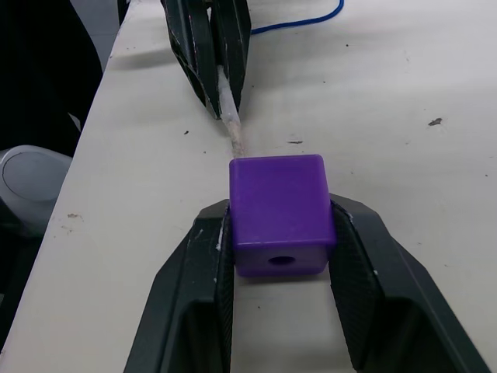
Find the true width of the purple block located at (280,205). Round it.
approx. 3 cm
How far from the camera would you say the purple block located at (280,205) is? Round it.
approx. 8 cm
